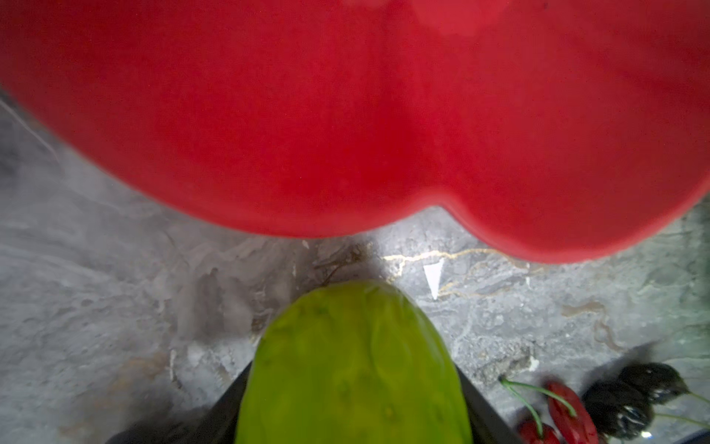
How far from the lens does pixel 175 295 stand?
9.8 centimetres

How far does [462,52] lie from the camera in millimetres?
85

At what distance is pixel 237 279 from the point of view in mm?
101

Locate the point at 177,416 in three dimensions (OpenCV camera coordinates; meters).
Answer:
(-0.079, 0.081, 0.115)

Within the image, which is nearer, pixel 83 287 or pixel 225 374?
pixel 83 287

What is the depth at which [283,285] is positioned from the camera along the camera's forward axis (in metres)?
0.105

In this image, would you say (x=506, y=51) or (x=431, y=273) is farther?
(x=431, y=273)

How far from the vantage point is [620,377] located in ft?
0.536

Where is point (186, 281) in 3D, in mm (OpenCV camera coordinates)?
(-63, 19, 98)

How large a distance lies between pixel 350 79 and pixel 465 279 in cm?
9.9

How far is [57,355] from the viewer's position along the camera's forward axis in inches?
3.83

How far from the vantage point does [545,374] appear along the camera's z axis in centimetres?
15.2

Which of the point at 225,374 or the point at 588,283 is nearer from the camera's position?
the point at 225,374

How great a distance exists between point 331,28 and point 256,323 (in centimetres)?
10.6

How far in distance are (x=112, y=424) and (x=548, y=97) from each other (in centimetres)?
20.9

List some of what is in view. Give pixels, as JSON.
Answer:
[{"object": "bumpy lime-green ball", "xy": [353, 361]}]

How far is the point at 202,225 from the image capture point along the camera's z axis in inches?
3.64

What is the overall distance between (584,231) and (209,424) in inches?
4.02
